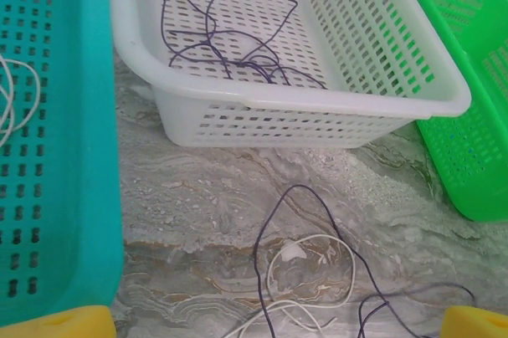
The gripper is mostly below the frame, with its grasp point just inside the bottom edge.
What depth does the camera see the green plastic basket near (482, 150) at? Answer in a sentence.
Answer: The green plastic basket near (482, 150) lies at roughly 29.9 centimeters from the camera.
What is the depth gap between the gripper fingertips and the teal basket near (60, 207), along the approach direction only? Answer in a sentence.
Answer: Counting only the direction the gripper points, the teal basket near (60, 207) is ahead of the jaw tips by 11.2 centimeters.
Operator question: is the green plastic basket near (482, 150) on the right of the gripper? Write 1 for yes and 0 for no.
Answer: 1
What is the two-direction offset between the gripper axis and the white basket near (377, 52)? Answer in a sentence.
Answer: The alignment correction needed for the white basket near (377, 52) in the end effector's frame is 10.1 centimeters right and 6.6 centimeters up.
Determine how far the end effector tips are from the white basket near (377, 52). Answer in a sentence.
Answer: The white basket near (377, 52) sits 31.8 centimeters from the gripper's fingertips.
